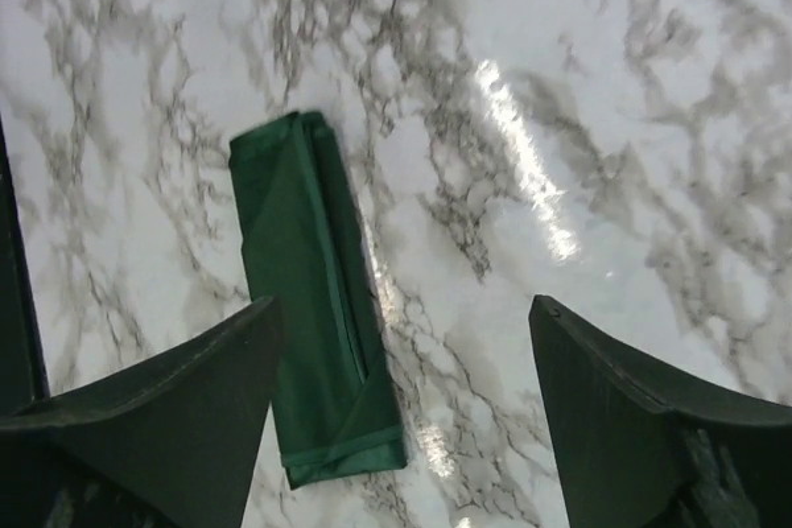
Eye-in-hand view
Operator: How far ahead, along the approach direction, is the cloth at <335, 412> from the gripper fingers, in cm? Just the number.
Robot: 5.0
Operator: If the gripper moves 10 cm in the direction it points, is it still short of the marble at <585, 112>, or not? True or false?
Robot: True.
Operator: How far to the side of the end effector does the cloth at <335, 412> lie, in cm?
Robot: left 5.2
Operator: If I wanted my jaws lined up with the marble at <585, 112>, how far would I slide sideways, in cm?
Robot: right 10.8
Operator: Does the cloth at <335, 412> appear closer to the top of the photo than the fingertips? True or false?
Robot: False.
